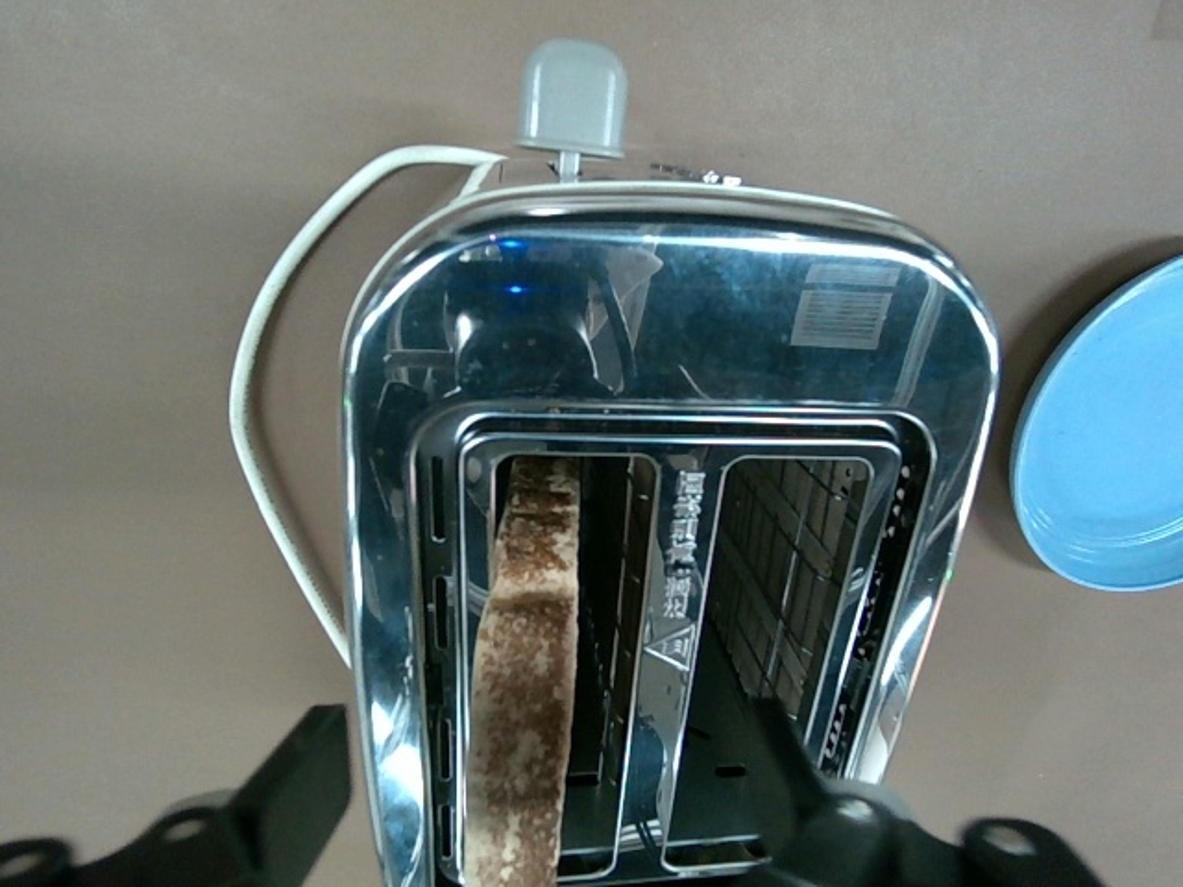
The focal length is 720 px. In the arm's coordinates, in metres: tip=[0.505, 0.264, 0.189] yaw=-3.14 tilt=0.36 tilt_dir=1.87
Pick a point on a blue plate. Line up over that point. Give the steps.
Blue plate: pixel (1098, 442)
Where the gripper would land: (552, 722)
Error right in the image ≈ 0.307 m
Error up in the image ≈ -0.036 m (as if seen from straight overhead; perspective puts the point's pixel above the landing spot)
Image right, in the arm's axes = (cos(yaw), sin(yaw)) = (cos(-3.14), sin(-3.14)) = (-1.000, -0.002)
Image up, in the arm's axes = (-sin(yaw), cos(yaw)) = (0.002, -1.000)
Move = error right × image right + error up × image up = 0.307 × (-1.000, -0.002) + (-0.036) × (0.002, -1.000) = (-0.307, 0.035) m
Goal = tip + move = (0.505, 0.264) + (-0.307, 0.035) = (0.198, 0.299) m
Distance to move = √((-0.307)² + 0.035²) = 0.309 m
Lined up before moving (within 0.02 m)? 0.309 ≥ 0.02, so no
